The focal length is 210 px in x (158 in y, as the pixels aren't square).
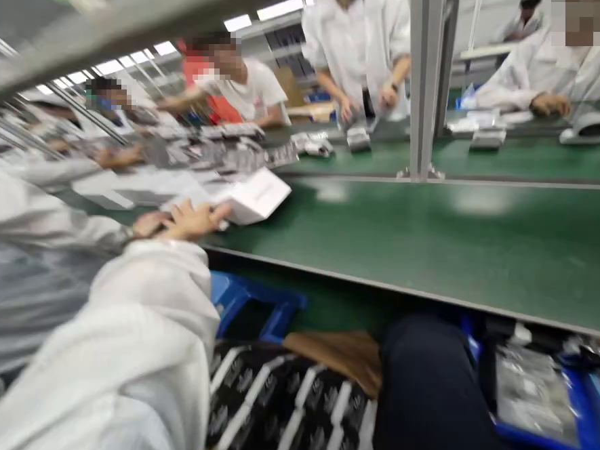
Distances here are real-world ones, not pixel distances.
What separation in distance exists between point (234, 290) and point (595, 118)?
1.163m

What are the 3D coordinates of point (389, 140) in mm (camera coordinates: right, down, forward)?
(454, -578, 1013)

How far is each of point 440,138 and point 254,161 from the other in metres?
0.612

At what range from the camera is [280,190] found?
1.679 feet

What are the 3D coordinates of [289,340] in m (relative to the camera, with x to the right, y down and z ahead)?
(-0.025, 0.482, 0.688)

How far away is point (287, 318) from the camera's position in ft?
2.996

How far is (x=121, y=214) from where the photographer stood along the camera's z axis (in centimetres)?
95.0

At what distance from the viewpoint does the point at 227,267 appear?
788 mm

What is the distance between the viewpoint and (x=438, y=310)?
0.303 m

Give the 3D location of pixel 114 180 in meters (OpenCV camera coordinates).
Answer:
(-0.603, -0.203, 0.913)

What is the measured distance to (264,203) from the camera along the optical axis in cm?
47.6

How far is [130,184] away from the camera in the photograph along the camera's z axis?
819 mm

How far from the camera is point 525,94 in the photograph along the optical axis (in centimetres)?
59.5

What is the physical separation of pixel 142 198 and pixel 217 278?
43.0 centimetres

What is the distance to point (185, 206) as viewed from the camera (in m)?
0.524
